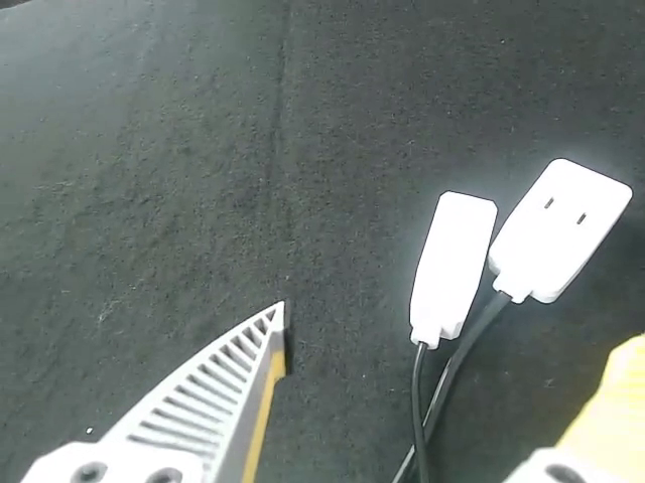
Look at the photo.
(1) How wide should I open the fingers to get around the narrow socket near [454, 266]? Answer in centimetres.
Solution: 2.2cm
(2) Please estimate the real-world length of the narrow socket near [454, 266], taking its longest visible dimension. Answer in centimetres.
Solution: 6.0cm
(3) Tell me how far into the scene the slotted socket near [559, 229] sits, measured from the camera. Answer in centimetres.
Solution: 16.9cm
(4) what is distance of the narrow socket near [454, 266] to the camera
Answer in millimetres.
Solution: 166mm
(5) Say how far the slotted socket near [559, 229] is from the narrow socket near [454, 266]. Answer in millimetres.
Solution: 42mm
